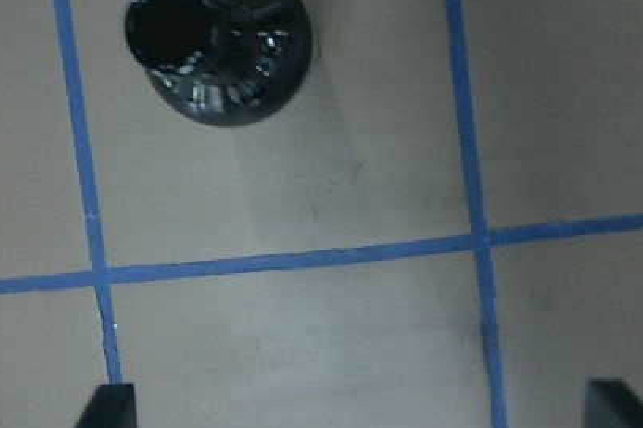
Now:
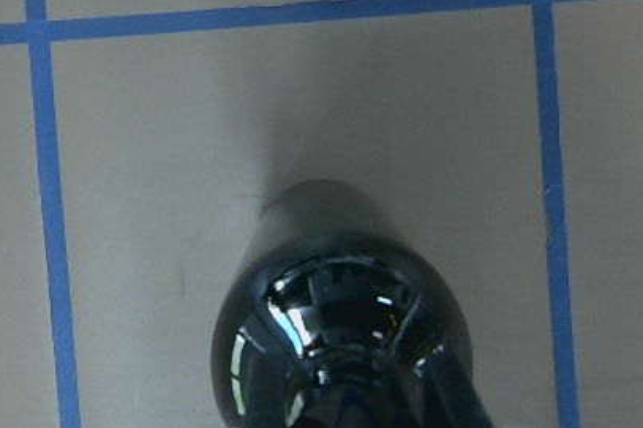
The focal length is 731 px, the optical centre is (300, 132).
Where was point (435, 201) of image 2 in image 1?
[358, 15]
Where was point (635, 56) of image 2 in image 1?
out of view
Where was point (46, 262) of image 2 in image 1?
[64, 77]
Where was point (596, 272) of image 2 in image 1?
[490, 66]
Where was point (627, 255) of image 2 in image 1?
[515, 51]
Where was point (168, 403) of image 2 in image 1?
[160, 182]
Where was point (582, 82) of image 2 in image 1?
out of view
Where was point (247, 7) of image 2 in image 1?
out of view
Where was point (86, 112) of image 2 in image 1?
out of view
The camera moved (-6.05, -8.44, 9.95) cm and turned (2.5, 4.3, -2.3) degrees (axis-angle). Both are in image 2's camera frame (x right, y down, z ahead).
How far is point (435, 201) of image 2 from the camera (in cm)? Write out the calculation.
Match in image 1: (358, 15)
Lens distortion: small
With the camera's turn undone = (358, 15) rotated by (-2.5, -4.3, 2.3) degrees = (307, 49)
Disparity in y = 49 − 201 = -152 px
Pixels from centre = 49 − 132 = -83 px
Depth = (focal length × move down − pixels from centre × move ahead) ÷ disparity = (731 × (-8.44) − (-83) × 9.95) ÷ (-152) = (-6169.64 − (-825.85)) ÷ (-152) = -5343.79 ÷ (-152) = 35.2 cm
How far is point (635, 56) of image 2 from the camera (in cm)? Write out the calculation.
Match in image 1: out of view, so can't triangulate
Depth by eye ≈ 35.1 cm
